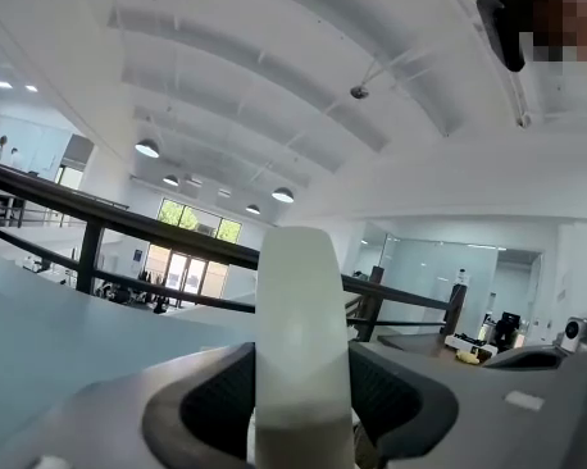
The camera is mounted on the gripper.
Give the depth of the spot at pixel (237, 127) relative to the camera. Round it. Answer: 4.4m.
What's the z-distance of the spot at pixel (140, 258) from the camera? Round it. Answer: 6.0m.
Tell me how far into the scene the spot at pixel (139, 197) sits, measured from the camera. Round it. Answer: 5.5m.
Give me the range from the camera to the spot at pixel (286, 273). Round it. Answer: 0.1m.
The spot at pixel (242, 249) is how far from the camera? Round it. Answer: 0.7m.
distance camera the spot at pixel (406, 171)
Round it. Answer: 3.1m.
